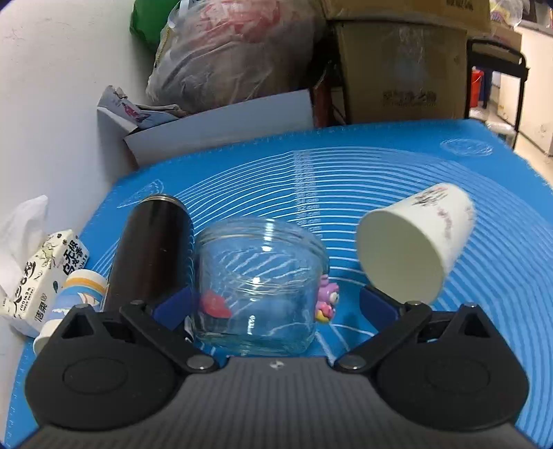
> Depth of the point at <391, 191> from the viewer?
24.0 centimeters
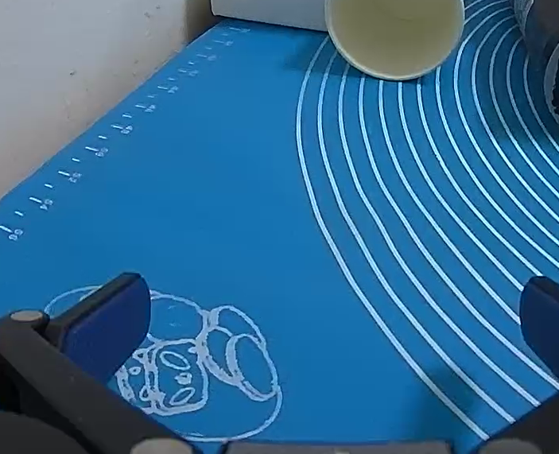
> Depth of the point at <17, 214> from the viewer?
22.5 centimeters
